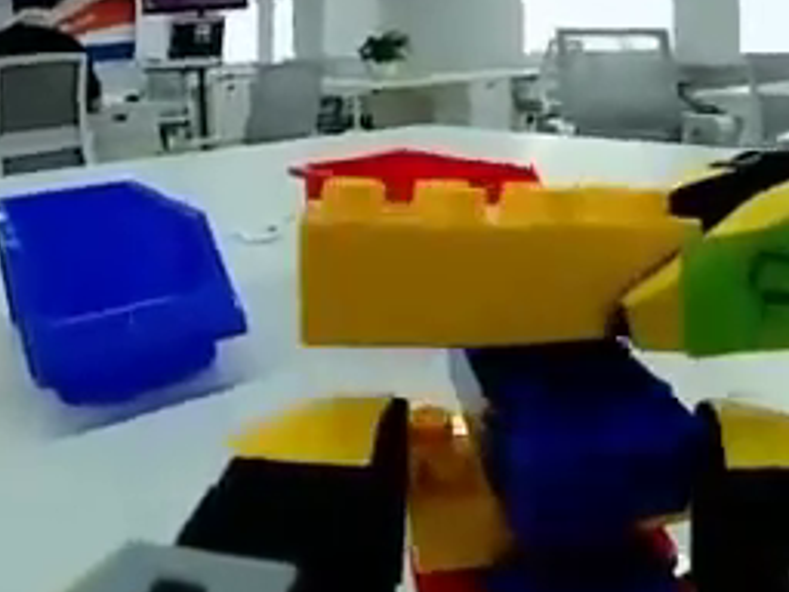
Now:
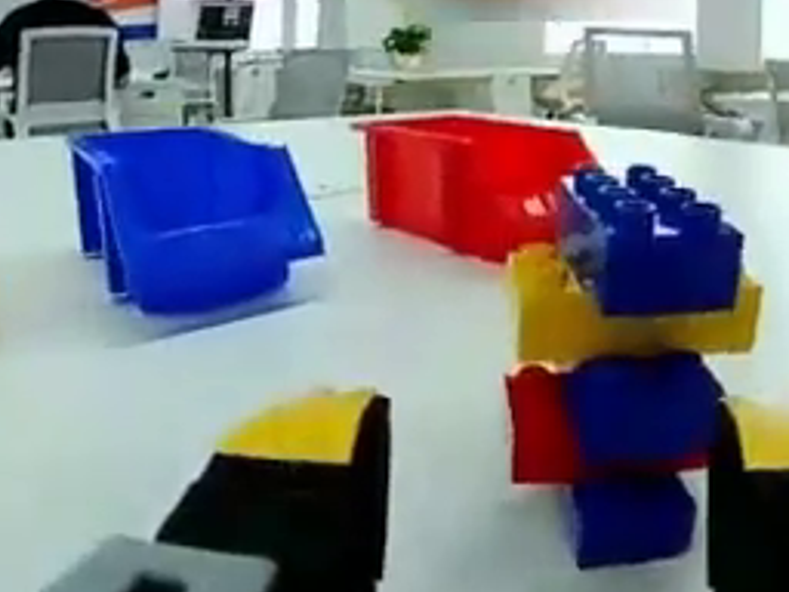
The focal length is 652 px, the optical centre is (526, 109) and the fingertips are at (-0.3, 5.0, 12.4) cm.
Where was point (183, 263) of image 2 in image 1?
[98, 350]
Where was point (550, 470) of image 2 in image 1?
out of view
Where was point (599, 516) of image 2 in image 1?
out of view
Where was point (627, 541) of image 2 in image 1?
out of view
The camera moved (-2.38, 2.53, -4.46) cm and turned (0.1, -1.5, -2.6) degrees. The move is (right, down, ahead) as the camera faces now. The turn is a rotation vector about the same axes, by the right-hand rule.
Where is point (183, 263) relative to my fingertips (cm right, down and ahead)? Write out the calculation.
In image 1: (98, 350)
Lens distortion: too large to triangulate
Estimated depth ≈ 28.2 cm
Right of the camera ≈ -16.9 cm
Down from the camera ≈ 7.5 cm
From the fingertips = (right, down, depth) − fingertips = (-16.9, 7.5, 28.2) − (-0.3, 5.0, 12.4) = (-16.6, 2.5, 15.8) cm
If I closed now, would that point be between the fingertips? no
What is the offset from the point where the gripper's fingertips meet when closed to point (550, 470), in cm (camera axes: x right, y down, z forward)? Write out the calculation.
In image 1: out of view, so can't triangulate
Estimated depth ≈ 15.3 cm
Right of the camera ≈ 0.6 cm
Down from the camera ≈ 9.5 cm
From the fingertips = (right, down, depth) − fingertips = (0.6, 9.5, 15.3) − (-0.3, 5.0, 12.4) = (0.9, 4.5, 2.9) cm
If I closed now, would that point be between the fingertips? no
